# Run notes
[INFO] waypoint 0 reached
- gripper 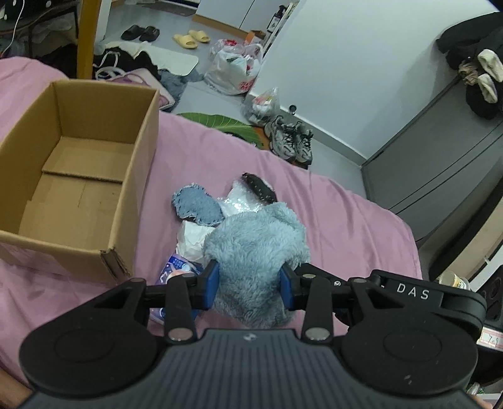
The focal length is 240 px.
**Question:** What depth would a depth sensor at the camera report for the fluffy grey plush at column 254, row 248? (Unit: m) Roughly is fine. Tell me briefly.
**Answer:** 0.14 m or so.

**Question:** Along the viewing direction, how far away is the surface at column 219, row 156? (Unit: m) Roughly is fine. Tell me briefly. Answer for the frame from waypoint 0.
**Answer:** Estimated at 0.34 m.

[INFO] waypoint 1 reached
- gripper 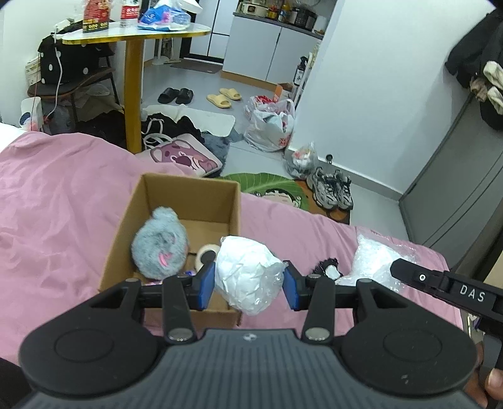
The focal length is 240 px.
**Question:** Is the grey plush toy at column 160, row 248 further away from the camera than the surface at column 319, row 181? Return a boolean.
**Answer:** false

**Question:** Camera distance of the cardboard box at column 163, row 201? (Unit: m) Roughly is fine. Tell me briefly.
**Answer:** It's 0.36 m away.

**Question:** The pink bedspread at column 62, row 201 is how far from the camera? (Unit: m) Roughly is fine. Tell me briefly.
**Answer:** The camera is 0.34 m from the pink bedspread at column 62, row 201.

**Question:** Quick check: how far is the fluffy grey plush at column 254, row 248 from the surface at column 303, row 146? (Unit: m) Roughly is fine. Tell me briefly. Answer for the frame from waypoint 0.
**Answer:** It comes to 1.08 m.

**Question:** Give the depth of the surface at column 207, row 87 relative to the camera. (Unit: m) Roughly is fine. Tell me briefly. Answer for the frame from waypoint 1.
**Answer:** It's roughly 1.95 m from the lens.

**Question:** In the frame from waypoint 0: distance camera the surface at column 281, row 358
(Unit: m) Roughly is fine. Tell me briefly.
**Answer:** The camera is 0.05 m from the surface at column 281, row 358.

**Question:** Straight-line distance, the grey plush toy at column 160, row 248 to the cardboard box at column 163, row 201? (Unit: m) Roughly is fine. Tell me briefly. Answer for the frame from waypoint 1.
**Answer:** Estimated: 0.10 m.

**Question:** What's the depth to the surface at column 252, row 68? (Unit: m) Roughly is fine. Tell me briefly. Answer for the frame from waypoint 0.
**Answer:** 1.10 m or so.

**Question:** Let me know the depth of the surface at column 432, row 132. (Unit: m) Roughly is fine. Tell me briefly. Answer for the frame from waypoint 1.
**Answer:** Close to 1.04 m.

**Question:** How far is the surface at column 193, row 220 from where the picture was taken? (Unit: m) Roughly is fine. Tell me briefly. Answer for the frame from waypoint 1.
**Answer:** Its depth is about 0.40 m.

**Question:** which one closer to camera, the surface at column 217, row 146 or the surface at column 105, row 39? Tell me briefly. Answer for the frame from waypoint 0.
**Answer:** The surface at column 217, row 146 is closer.

